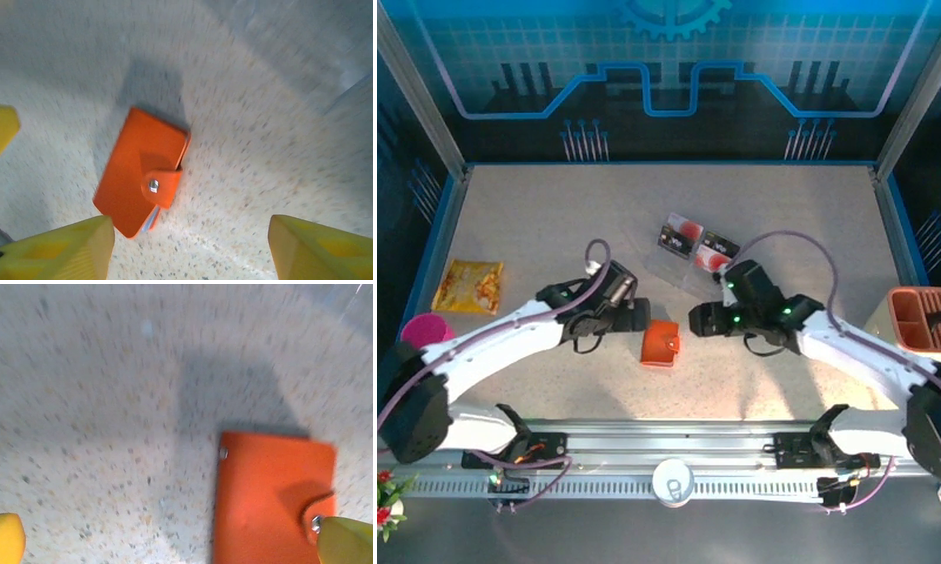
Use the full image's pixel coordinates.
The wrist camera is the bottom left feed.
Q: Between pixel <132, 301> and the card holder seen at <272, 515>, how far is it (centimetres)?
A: Around 16.0 centimetres, point to point.
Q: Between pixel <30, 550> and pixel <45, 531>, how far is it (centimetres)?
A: Around 1.4 centimetres, point to point.
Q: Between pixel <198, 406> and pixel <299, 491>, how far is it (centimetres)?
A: Around 8.3 centimetres, point to point.
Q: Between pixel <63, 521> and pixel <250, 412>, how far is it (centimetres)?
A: Around 13.7 centimetres, point to point.
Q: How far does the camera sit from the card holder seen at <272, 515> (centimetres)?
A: Looks like 18.8 centimetres.
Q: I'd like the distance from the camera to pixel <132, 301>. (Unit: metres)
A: Looks like 0.184 metres.
